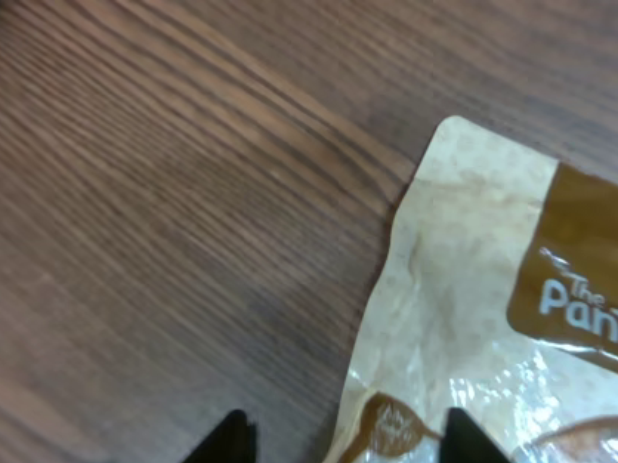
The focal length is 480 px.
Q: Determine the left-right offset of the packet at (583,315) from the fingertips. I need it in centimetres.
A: 7.5 cm right, approximately.
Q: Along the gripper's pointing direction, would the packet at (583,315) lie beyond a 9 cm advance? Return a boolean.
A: False
